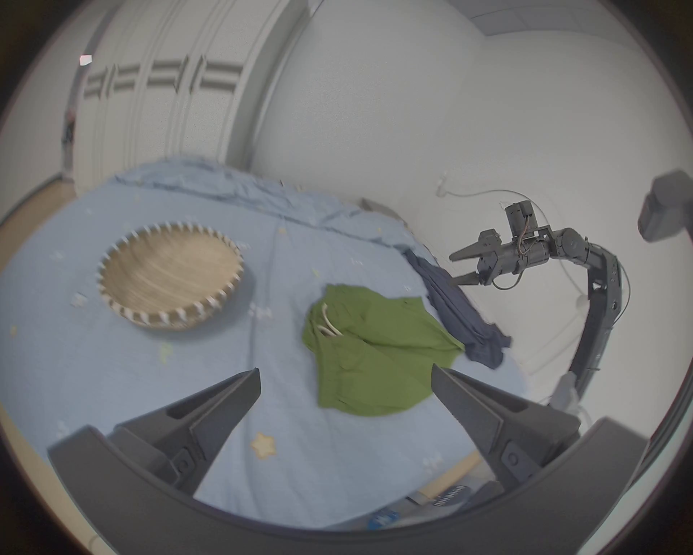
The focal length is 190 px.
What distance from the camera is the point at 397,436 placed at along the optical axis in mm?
272

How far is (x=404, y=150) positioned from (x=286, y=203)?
4.984 feet

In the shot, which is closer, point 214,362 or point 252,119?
point 214,362

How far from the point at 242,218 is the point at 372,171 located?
1.508 metres

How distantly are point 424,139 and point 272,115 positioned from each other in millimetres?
1458

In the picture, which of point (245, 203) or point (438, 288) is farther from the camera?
point (438, 288)

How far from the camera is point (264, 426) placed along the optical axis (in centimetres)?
21.2

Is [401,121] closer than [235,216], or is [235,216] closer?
[235,216]

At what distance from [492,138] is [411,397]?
1619 millimetres

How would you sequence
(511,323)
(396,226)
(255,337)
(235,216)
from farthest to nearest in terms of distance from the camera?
(396,226), (511,323), (235,216), (255,337)

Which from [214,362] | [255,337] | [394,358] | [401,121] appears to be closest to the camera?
[214,362]

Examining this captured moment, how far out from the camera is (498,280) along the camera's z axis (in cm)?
84.3

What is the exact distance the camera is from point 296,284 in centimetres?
47.3

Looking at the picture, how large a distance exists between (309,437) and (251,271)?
378 mm

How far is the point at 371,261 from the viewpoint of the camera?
0.769m

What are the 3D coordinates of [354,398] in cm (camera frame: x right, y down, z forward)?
(1.3, 20.0, 27.7)

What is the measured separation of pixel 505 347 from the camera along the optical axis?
0.675 metres

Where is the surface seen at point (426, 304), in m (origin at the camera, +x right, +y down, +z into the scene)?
(0.314, 0.102, 0.696)

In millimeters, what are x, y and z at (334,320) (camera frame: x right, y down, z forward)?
(-25, 87, 378)

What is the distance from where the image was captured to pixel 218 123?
78.9 cm

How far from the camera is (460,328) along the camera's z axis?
0.591 metres

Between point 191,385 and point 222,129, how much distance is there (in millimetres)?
1345

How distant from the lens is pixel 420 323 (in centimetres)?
53.5
